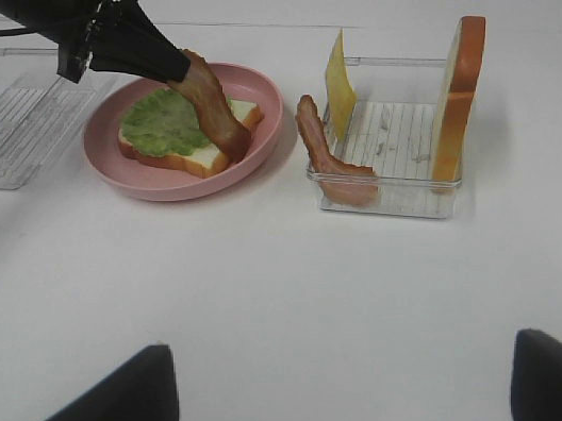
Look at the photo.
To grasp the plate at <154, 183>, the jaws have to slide left.
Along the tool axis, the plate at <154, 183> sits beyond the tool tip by forty-one centimetres.
